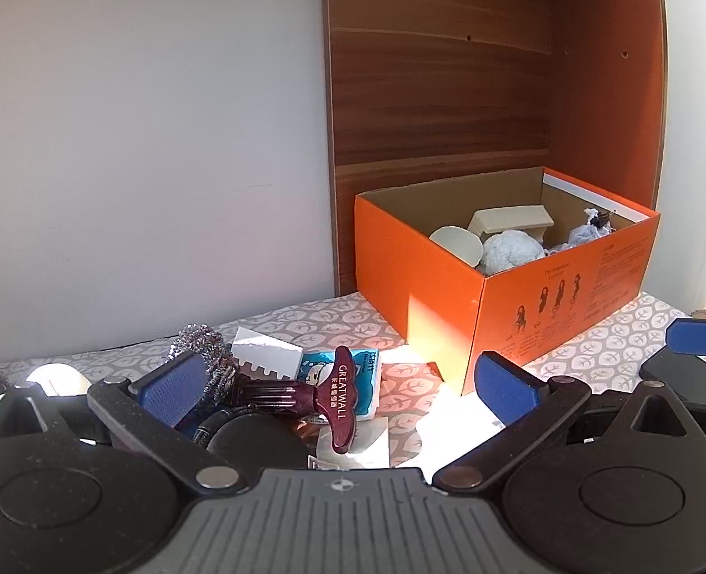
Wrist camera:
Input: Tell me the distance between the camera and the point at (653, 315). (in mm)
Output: 396
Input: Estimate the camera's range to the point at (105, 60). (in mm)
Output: 278
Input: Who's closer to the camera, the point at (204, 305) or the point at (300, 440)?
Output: point at (300, 440)
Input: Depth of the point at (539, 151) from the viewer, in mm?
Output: 522
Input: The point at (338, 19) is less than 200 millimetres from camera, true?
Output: no
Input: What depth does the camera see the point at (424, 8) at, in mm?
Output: 364
